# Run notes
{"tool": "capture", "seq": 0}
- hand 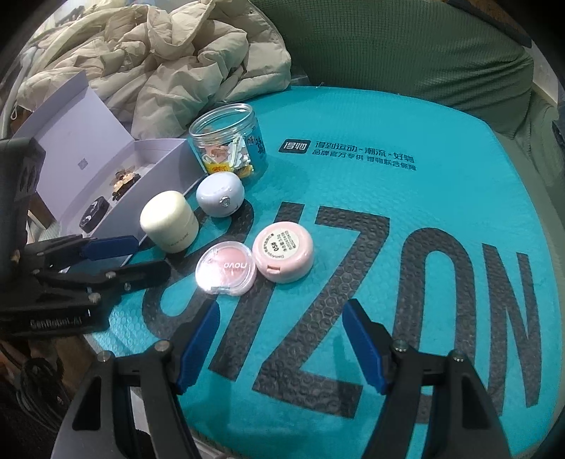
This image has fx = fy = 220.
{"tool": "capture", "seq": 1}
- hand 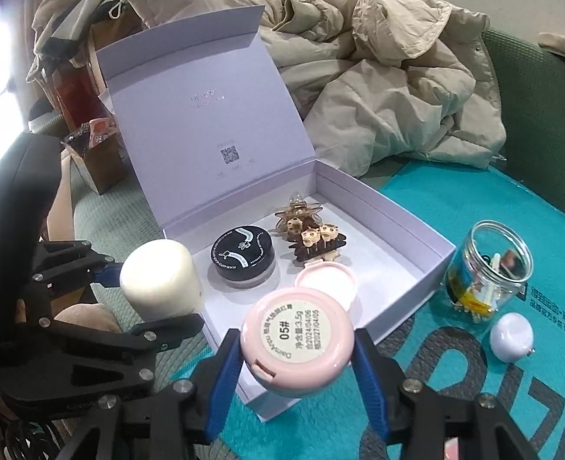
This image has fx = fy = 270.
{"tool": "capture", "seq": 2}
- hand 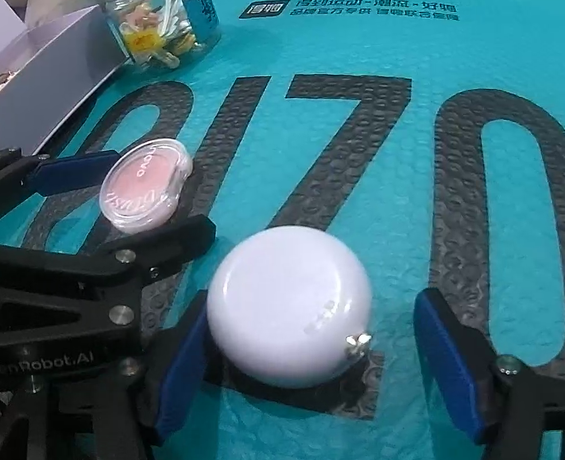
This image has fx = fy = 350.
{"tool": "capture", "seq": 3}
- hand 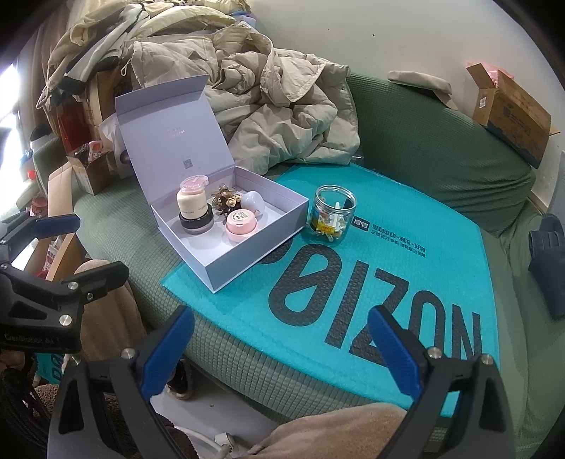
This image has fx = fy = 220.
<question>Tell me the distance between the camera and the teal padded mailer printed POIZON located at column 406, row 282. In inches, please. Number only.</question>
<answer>13.4</answer>
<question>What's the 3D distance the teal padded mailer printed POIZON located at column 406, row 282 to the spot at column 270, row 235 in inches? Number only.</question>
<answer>10.1</answer>
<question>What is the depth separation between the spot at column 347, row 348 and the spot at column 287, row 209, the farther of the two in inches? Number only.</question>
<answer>6.7</answer>
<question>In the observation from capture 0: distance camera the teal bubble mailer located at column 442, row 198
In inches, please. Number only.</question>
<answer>7.4</answer>
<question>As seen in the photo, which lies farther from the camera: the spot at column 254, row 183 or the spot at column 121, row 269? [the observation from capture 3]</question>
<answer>spot at column 254, row 183</answer>
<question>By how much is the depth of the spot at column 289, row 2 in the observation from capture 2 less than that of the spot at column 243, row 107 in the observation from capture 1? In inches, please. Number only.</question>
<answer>1.8</answer>
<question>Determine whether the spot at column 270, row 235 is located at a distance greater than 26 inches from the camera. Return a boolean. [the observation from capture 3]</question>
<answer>false</answer>
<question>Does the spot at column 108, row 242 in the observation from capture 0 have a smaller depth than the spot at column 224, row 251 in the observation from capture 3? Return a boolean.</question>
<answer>true</answer>
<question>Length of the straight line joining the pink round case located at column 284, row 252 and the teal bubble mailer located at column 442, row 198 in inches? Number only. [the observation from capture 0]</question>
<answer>7.3</answer>
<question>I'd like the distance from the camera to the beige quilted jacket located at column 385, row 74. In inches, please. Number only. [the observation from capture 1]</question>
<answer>13.6</answer>
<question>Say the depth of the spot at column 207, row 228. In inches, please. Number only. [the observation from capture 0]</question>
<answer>8.6</answer>
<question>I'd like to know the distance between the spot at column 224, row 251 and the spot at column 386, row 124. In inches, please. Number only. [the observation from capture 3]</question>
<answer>24.1</answer>
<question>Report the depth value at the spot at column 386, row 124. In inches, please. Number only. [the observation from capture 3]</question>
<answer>21.7</answer>
